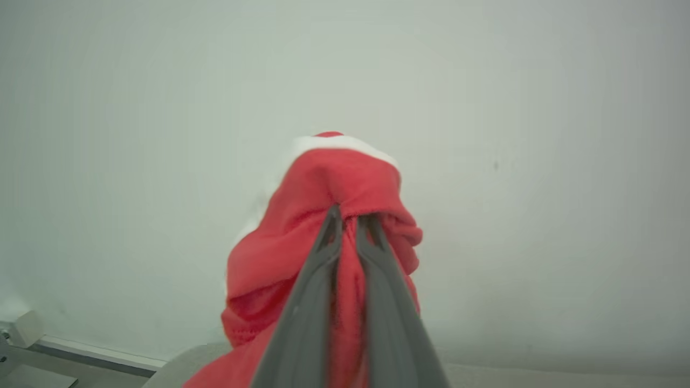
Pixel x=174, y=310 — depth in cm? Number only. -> 51.6
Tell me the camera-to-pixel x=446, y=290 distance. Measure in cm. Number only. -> 44.1
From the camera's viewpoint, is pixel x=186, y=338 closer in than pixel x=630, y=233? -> no
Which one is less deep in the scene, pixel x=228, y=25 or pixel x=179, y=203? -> pixel x=228, y=25
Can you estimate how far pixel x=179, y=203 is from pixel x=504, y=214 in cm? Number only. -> 52.4
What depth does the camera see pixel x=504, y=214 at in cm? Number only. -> 39.2
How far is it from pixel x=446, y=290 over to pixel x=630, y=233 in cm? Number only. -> 29.3
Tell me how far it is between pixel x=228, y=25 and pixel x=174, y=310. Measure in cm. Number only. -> 51.6
